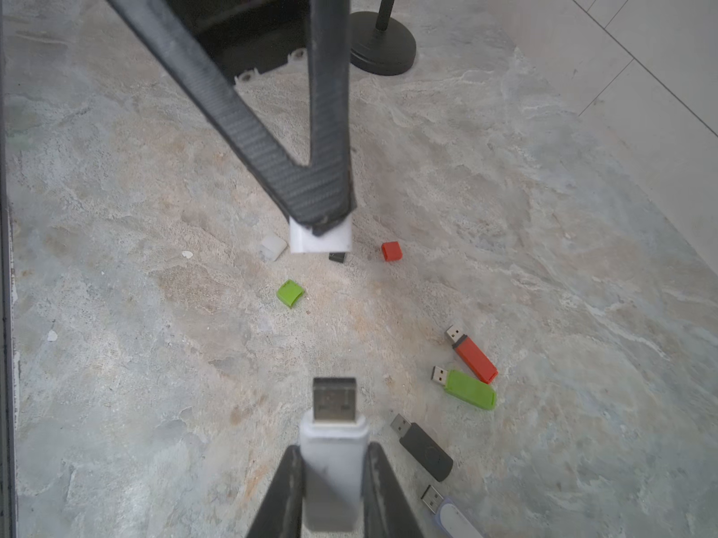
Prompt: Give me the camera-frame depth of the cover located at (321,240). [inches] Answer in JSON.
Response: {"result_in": 3.5}

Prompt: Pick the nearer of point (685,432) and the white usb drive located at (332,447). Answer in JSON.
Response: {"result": "white usb drive located at (332,447)"}

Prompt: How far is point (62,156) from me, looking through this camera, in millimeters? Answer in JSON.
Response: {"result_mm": 272}

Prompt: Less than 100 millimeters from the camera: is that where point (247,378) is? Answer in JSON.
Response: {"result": false}

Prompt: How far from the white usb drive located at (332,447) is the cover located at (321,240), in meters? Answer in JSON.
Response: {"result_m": 0.054}

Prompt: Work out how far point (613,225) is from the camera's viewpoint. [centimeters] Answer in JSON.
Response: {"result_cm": 41.1}

